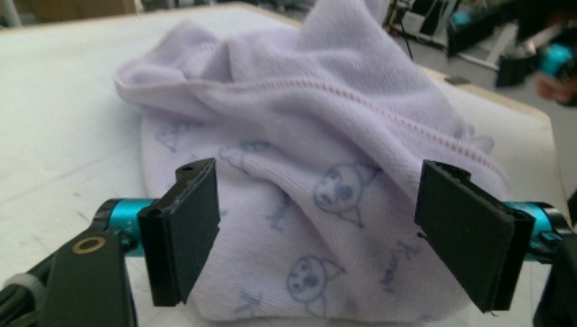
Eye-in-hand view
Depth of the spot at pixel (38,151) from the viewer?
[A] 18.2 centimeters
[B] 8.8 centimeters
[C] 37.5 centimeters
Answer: [A]
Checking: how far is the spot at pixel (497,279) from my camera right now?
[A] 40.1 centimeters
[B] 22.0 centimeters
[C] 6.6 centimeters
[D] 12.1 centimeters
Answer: [C]
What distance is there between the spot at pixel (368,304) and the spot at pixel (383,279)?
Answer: 1.2 centimeters
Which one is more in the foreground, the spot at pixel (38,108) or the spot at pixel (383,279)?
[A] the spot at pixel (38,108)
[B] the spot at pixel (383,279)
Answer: [B]
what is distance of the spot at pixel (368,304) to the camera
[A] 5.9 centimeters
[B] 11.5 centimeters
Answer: [B]
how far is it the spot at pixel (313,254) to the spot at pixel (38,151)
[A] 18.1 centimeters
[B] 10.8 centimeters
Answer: [A]
